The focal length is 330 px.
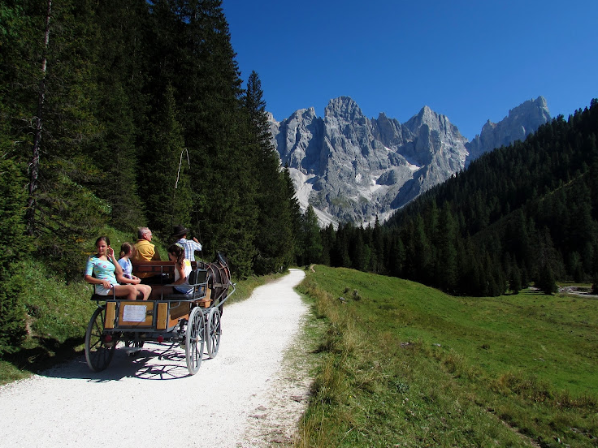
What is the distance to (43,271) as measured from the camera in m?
10.2

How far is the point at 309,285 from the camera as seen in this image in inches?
1081

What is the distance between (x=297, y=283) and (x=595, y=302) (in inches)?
2511

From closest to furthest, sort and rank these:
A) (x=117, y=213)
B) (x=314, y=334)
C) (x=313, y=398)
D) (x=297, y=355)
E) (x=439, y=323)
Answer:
(x=313, y=398), (x=297, y=355), (x=314, y=334), (x=117, y=213), (x=439, y=323)

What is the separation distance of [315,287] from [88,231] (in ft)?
58.2

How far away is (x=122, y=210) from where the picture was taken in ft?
63.7

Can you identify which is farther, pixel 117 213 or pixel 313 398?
pixel 117 213

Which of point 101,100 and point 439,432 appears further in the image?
point 101,100

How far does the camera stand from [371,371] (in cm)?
719

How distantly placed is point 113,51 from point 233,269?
1698 centimetres

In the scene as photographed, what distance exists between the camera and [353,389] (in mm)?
6157

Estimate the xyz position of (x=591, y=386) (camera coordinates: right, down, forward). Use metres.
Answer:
(12.96, 7.24, 14.52)

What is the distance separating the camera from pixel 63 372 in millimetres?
6243

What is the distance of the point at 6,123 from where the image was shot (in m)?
8.61

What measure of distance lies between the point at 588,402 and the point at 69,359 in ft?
53.4

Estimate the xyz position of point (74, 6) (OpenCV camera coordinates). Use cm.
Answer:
(-760, -735, 1152)

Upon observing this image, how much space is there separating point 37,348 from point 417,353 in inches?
501

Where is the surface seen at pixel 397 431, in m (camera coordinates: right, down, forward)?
(1.50, 3.16, 5.01)

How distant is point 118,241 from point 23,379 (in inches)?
438

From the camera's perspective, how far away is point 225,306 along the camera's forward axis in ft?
52.9

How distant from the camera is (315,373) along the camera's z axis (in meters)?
6.86

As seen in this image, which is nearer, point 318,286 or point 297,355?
point 297,355

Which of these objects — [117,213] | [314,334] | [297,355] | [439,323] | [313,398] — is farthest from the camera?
[439,323]
